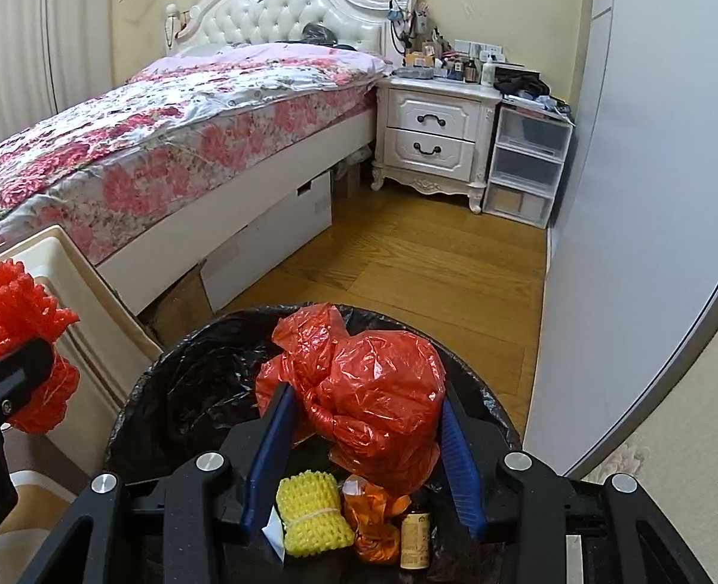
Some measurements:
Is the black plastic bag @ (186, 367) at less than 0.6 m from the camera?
yep
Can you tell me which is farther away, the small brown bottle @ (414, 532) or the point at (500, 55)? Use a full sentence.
Between the small brown bottle @ (414, 532) and the point at (500, 55), the object deeper in the scene is the point at (500, 55).
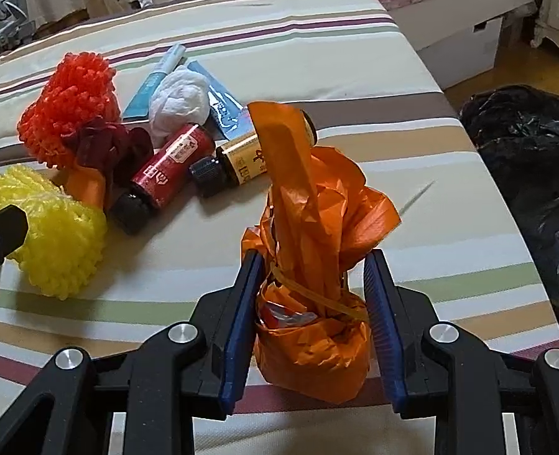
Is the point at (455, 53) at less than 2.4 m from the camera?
yep
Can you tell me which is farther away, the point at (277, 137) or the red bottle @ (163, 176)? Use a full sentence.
Between the point at (277, 137) and the red bottle @ (163, 176), the object deeper in the scene is the red bottle @ (163, 176).
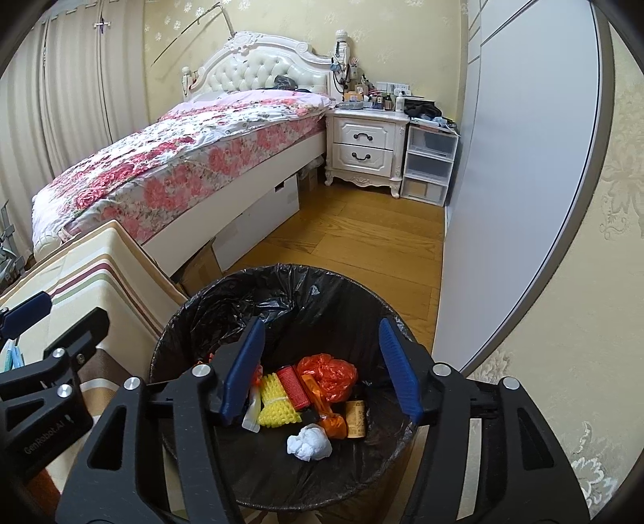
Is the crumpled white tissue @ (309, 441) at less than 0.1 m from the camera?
nope
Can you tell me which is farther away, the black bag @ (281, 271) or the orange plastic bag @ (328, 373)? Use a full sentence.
Between the black bag @ (281, 271) and the orange plastic bag @ (328, 373), the object deeper in the scene is the black bag.
